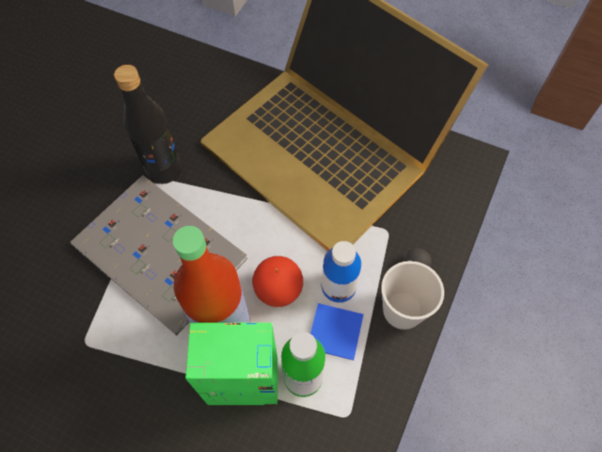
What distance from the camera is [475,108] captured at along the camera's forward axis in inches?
86.06

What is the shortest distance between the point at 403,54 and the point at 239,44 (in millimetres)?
1608

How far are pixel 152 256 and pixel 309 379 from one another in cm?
32.7

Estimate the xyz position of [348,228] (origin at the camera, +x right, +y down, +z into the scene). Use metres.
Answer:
(0.073, 0.004, 0.881)

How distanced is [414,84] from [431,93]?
0.102 feet

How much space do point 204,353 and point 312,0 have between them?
23.99 inches

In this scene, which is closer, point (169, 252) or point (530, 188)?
point (169, 252)

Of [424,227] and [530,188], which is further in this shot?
[530,188]

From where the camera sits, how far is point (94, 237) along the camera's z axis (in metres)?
0.87

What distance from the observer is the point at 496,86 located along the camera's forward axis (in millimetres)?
2236

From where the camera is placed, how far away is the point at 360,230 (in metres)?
0.88

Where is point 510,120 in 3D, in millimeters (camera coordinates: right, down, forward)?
(787, -398, 2160)

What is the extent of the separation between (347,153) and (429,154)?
0.13 m

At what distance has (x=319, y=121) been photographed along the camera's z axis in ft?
3.20

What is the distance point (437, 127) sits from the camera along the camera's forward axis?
0.88m

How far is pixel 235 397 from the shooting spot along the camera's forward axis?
726 millimetres

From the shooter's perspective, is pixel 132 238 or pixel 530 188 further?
pixel 530 188

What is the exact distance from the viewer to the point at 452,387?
1.71 m

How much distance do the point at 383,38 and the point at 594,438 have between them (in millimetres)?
1373

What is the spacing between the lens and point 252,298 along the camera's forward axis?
842 mm

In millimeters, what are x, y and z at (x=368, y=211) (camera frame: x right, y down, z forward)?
(105, -23, 895)
